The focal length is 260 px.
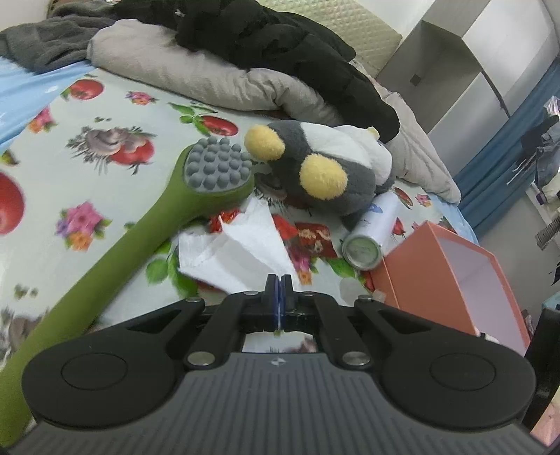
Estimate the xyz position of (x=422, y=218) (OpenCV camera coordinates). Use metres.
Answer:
(0.379, -0.004, 0.620)

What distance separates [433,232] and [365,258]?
0.341 ft

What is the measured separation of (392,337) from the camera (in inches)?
2.56

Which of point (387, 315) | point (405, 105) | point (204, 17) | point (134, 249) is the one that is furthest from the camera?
point (405, 105)

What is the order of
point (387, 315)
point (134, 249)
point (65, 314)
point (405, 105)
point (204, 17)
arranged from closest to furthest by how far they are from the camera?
point (387, 315) → point (65, 314) → point (134, 249) → point (204, 17) → point (405, 105)

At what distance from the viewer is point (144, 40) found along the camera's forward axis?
40.5cm

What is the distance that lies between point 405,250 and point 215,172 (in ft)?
0.87

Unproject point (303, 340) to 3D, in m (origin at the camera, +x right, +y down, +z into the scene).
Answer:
(0.026, 0.126, 0.254)

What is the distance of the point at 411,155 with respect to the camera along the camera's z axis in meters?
0.68

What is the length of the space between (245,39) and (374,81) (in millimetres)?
813

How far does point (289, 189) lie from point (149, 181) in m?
0.20

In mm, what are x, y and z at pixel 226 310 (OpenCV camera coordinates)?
(-18, 32, 87)

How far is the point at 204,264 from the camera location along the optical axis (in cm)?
22.5

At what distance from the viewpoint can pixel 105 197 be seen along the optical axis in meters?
0.24

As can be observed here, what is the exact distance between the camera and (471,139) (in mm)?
1736

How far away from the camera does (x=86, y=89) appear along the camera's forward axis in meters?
0.30

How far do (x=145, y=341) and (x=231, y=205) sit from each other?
0.25 meters

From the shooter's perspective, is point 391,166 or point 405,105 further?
point 405,105

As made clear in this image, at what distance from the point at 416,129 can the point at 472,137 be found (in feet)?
4.27

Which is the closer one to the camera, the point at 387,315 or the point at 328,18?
the point at 387,315

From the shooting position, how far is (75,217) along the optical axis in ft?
0.68

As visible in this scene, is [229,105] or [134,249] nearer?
[134,249]

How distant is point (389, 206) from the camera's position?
1.403 feet
